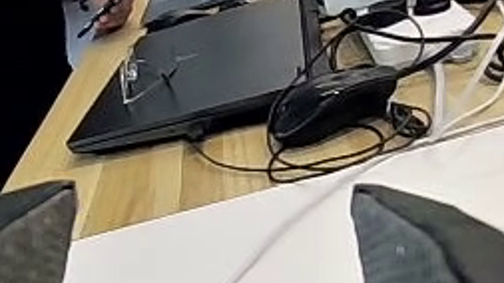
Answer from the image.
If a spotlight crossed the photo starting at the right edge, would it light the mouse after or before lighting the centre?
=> Before
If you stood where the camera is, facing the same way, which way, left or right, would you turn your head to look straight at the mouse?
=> Right
